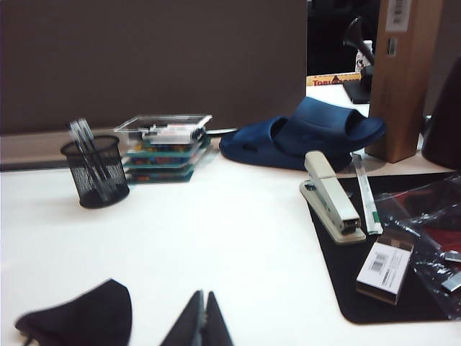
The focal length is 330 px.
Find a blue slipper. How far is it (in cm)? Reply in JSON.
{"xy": [302, 133], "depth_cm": 57.1}
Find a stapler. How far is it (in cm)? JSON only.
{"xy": [331, 198], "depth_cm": 41.8}
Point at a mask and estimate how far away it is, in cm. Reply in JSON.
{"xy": [83, 317], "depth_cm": 33.5}
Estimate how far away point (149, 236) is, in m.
0.458
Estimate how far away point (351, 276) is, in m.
0.353
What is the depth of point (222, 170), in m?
0.636
